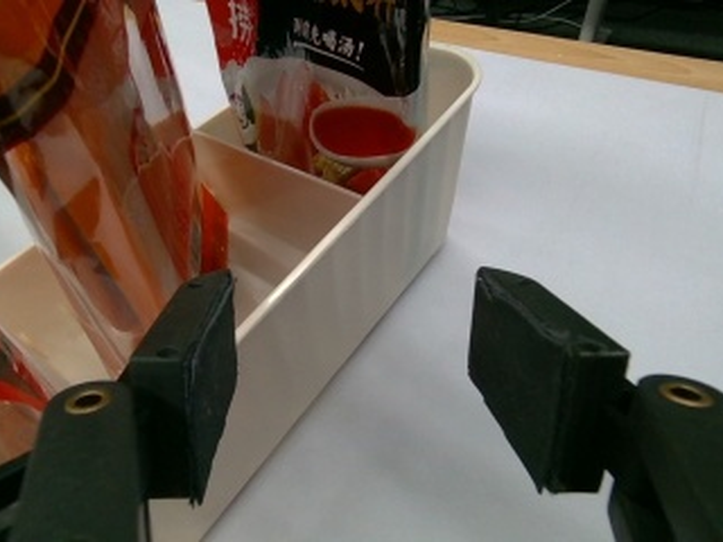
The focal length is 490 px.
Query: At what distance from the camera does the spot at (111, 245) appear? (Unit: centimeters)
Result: 10
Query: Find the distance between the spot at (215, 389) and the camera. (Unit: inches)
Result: 3
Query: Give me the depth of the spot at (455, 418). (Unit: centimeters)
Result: 20
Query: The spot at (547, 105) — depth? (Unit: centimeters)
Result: 33
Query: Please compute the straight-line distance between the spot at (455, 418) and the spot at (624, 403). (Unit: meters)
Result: 0.13
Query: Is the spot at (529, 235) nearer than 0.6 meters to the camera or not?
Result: yep
